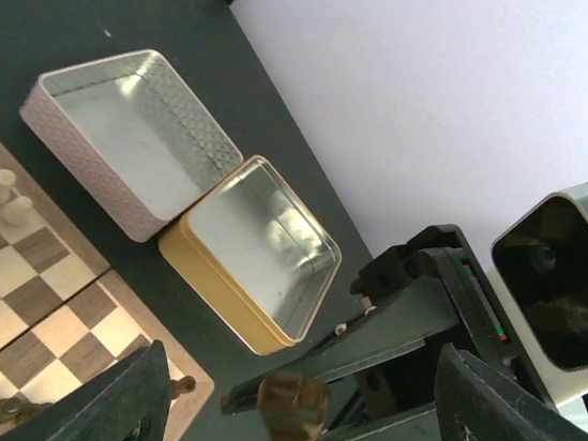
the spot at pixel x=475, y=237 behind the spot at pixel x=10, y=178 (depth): 388 mm.
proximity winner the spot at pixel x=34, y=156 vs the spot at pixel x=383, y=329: The spot at pixel x=383, y=329.
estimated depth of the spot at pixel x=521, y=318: 163 mm.
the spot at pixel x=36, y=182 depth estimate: 380 mm.
